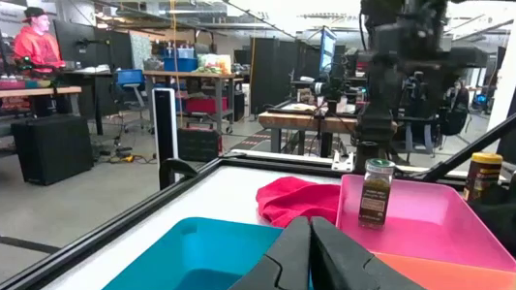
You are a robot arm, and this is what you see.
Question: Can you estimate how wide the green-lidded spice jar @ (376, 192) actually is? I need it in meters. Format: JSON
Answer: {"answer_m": 0.040}

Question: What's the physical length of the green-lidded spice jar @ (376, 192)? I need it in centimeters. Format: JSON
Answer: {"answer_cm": 11.2}

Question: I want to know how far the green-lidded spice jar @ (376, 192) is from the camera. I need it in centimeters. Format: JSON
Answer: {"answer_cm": 49.4}

